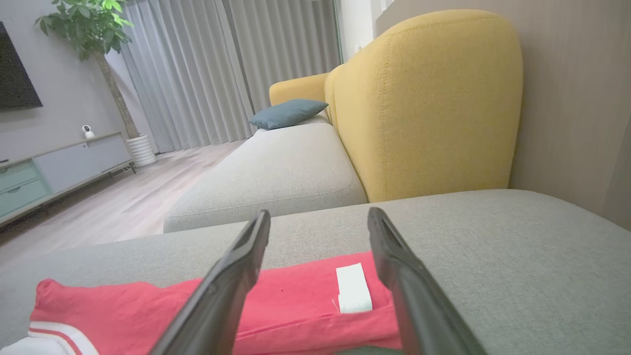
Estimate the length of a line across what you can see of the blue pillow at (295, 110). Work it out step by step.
Actual span ~ 53.7 cm
Edge pixels: (254, 124), (324, 102)
Span in the image = sqrt((324 - 254)**2 + (124 - 102)**2) = 73 px
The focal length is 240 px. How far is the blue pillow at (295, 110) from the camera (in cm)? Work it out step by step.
Depth = focal length * actual span / span in the image = 240 * 53.7 / 73 = 176.5 cm
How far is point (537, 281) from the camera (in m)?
0.226
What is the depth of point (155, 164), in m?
3.091
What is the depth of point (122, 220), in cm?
155.5
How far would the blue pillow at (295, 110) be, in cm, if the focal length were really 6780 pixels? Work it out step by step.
Depth = focal length * actual span / span in the image = 6780 * 53.7 / 73 = 4987.5 cm
